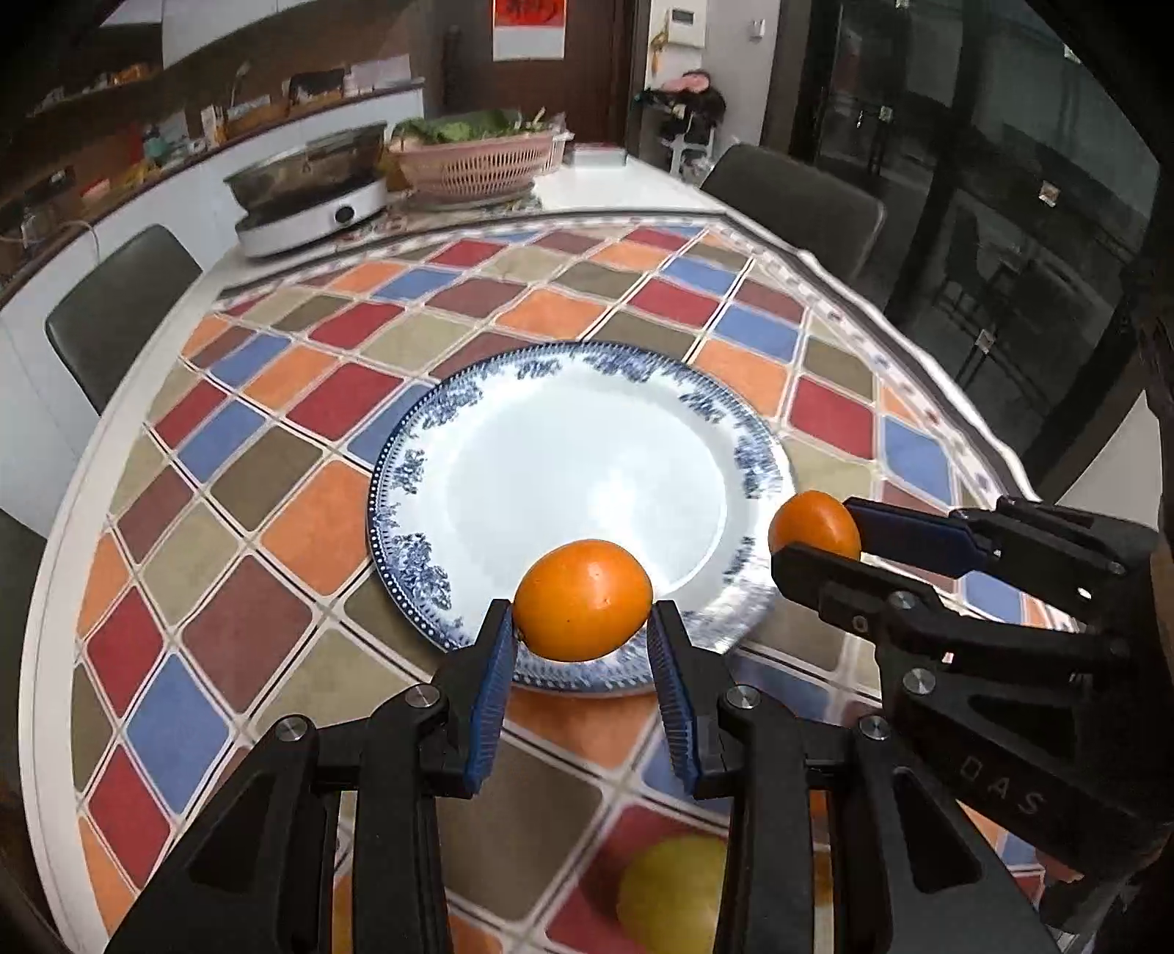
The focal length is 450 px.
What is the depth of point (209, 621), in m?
0.170
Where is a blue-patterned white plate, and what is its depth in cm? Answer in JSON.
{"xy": [540, 448], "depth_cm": 24.0}
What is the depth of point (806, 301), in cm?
38.6
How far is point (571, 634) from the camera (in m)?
0.105
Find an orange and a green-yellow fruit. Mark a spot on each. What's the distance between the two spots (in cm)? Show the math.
Orange: pixel (585, 597), depth ≈ 10.6 cm
Green-yellow fruit: pixel (666, 879), depth ≈ 9.8 cm
Gap in the image plane ≈ 9.4 cm
Depth gap = 10.6 − 9.8 = 0.8 cm
Total distance = √(gap in the image plane² + depth gap²) = √(9.4² + 0.8²) = 9.4 cm
